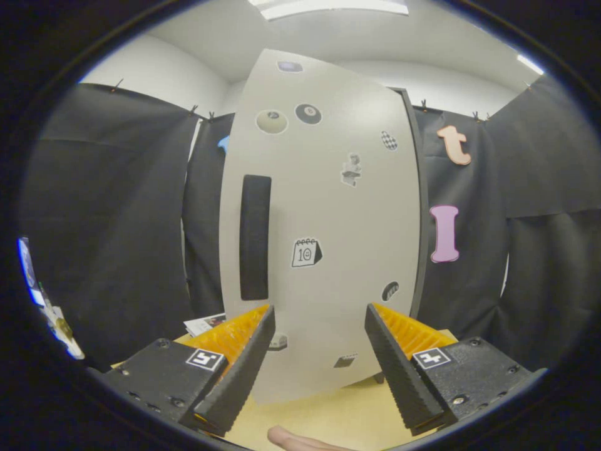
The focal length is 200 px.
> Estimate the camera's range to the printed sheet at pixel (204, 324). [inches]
About 24.8 inches
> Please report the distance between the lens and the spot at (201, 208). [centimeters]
About 99.5 centimeters
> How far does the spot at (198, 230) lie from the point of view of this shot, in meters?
About 0.987 meters
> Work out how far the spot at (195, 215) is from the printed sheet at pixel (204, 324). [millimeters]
About 648 millimeters
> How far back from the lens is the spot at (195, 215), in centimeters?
About 99.3 centimeters
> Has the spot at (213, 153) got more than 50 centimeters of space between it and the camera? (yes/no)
Yes
